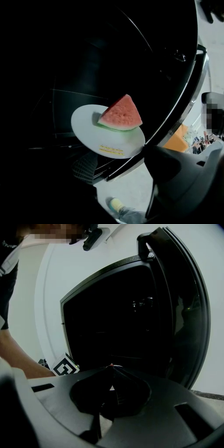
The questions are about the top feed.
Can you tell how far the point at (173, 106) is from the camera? 166 millimeters.
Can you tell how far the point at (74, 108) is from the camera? 268 millimeters.
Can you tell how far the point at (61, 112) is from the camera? 248 millimeters.
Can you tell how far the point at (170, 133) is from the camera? 182 millimeters.
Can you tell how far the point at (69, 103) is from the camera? 250 millimeters.
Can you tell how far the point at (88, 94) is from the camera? 282 millimeters.
